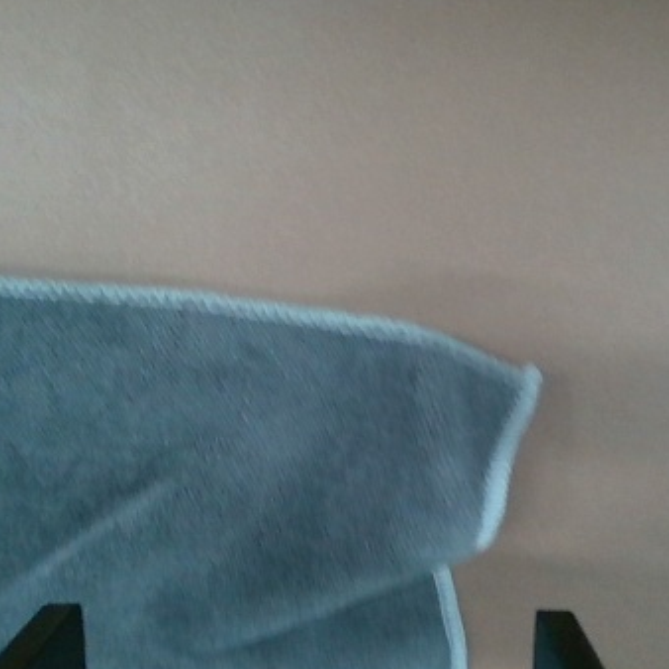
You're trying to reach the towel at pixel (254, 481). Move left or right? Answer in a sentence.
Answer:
To bring the tool in line with the towel, nudge it left.
